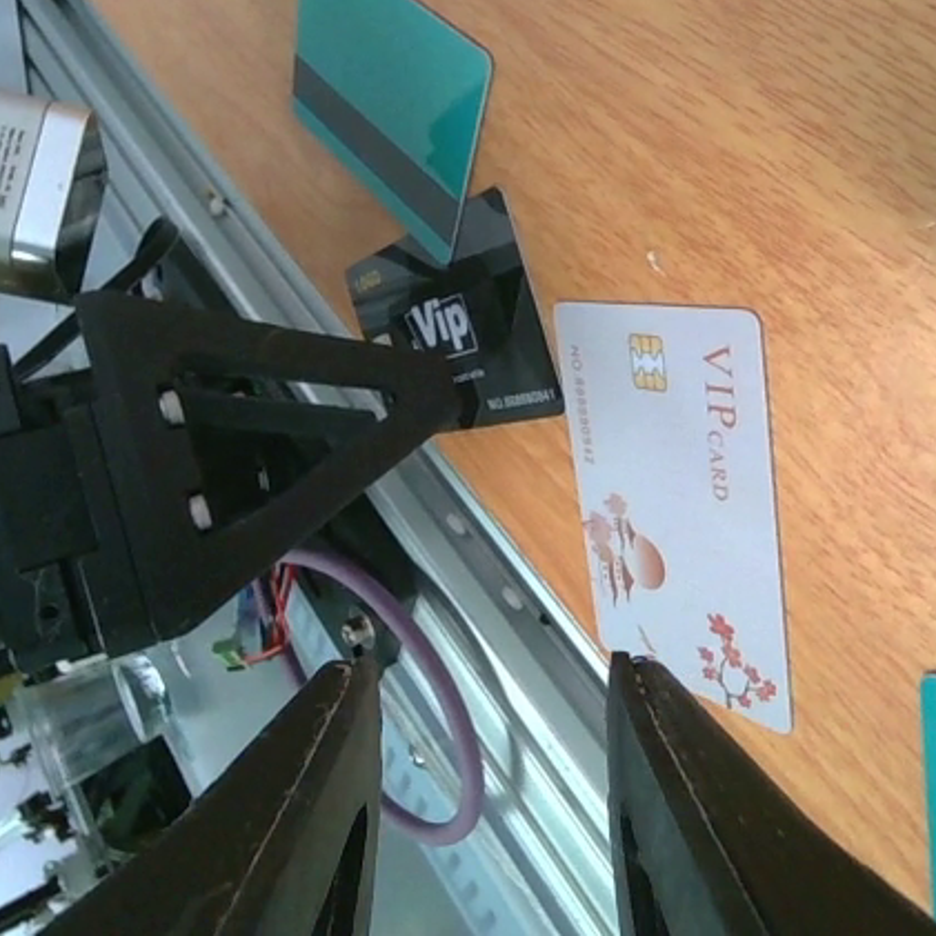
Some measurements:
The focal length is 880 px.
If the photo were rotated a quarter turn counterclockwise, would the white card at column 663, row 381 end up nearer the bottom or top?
Top.
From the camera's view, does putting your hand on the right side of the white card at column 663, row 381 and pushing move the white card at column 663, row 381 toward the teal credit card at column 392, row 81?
Yes.
